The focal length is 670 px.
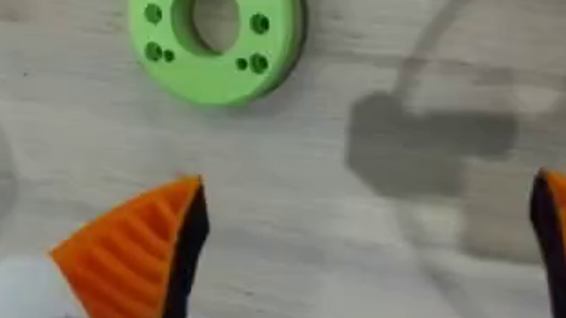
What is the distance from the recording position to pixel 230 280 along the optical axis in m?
0.393

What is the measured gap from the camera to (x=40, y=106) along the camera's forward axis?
41.2 centimetres

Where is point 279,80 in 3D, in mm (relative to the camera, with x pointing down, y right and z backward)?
(-40, -1, -345)

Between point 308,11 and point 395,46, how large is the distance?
0.158ft

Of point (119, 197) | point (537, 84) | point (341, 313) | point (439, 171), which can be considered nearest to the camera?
point (537, 84)

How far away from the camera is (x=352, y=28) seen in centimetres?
33.2

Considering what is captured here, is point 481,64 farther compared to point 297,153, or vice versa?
point 297,153

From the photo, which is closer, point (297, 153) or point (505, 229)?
point (505, 229)

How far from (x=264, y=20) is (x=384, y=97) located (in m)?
0.071

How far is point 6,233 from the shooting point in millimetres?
444

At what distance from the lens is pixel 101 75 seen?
0.391m

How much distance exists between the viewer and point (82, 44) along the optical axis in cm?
39.1

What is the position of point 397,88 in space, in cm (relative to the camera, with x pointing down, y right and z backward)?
(-3.6, 5.8, -33.1)

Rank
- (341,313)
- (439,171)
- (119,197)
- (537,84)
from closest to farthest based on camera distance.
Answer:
(537,84), (439,171), (341,313), (119,197)

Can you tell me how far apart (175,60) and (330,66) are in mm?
79

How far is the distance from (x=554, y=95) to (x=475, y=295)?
112 mm

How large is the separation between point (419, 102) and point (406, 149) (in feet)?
0.083

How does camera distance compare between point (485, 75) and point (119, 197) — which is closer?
point (485, 75)

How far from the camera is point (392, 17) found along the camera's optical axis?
32.3 centimetres

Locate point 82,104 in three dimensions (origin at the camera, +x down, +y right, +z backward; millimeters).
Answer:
(-32, -115, -401)

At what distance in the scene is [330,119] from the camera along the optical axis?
0.348 m

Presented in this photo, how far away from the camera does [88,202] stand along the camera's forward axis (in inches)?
16.33

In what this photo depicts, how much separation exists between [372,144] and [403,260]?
0.214 feet
